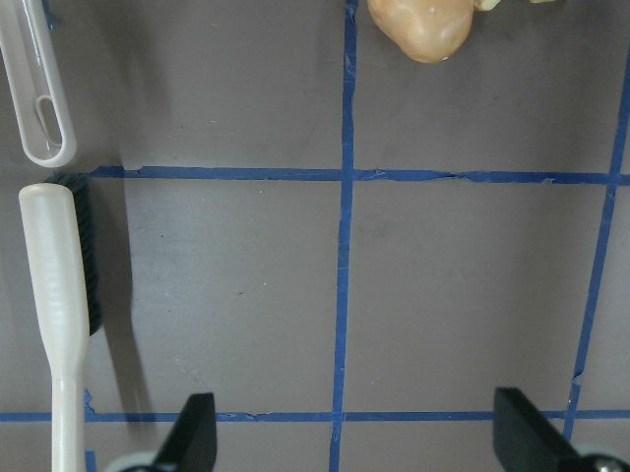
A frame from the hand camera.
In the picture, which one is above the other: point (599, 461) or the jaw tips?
the jaw tips
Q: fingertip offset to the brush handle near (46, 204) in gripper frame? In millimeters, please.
left: 218 mm; up: 65 mm; forward: 193 mm
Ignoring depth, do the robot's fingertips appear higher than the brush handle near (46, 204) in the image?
no
